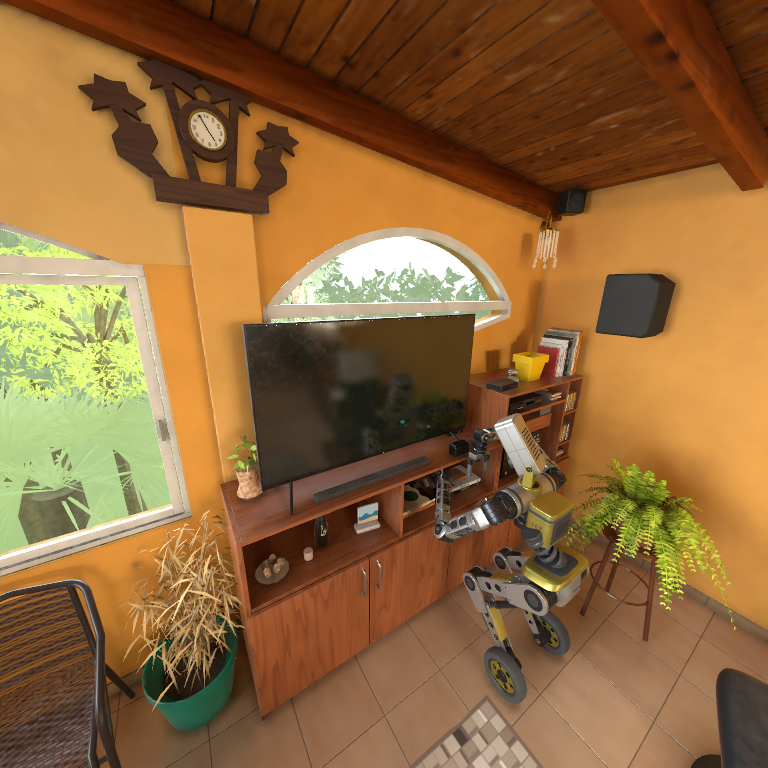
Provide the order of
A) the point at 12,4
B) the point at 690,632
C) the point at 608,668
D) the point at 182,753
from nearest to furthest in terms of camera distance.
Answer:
the point at 12,4, the point at 182,753, the point at 608,668, the point at 690,632

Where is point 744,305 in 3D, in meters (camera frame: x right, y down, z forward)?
(1.835, -0.399, 1.620)

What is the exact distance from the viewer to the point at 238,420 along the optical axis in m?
1.44

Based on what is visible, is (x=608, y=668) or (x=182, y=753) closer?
(x=182, y=753)

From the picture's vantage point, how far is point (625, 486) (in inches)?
66.26

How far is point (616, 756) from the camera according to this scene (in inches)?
51.13

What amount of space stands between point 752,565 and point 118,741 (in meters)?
3.18

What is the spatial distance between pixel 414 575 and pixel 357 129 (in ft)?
7.07

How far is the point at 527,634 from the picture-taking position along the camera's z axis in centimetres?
175.3

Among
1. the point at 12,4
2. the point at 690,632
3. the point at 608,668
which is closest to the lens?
the point at 12,4

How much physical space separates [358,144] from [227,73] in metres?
0.56

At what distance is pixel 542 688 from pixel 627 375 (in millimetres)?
1820

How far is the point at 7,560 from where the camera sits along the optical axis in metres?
1.17

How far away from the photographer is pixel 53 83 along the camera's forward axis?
3.094ft

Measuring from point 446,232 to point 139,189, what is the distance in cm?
144.5

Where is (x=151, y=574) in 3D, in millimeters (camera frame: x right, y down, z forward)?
(-1051, 861, 1440)

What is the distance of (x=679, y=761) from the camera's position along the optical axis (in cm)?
128.7

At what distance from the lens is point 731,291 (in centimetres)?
165.1

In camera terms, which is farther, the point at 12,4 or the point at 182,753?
the point at 182,753

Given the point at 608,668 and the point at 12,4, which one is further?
the point at 608,668

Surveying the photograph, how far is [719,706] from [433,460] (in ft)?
4.38

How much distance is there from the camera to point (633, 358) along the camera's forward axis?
205.0cm

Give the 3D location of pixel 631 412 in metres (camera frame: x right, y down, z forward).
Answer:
(1.635, 0.188, 2.104)
